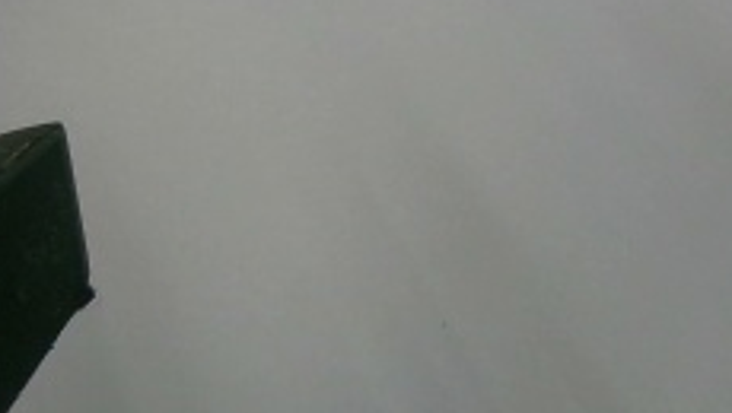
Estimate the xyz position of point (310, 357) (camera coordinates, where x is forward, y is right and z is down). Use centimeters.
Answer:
(19.7, -1.6, 4.2)

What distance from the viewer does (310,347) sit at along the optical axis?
0.198 meters

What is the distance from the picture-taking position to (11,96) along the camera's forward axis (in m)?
0.226

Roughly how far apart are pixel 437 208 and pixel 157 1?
0.399 ft

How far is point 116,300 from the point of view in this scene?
20.3cm

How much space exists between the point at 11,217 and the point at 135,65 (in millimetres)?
168

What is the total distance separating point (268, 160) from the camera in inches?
8.57

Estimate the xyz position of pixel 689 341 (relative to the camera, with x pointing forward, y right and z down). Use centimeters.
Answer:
(19.7, 9.1, 3.8)

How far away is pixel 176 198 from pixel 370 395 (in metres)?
0.083

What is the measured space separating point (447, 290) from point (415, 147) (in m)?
0.046

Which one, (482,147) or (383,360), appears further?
(482,147)

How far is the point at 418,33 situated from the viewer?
0.232 metres

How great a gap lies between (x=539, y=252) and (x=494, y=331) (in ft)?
0.090

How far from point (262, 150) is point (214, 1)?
2.38 inches

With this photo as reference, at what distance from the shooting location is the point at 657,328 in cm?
19.8

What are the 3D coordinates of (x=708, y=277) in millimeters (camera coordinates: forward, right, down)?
(203, 100, 21)

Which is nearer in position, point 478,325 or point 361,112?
point 478,325

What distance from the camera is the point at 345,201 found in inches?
8.37

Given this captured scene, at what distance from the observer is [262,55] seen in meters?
0.230

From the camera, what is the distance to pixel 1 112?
224 mm

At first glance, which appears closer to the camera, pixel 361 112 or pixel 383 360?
pixel 383 360
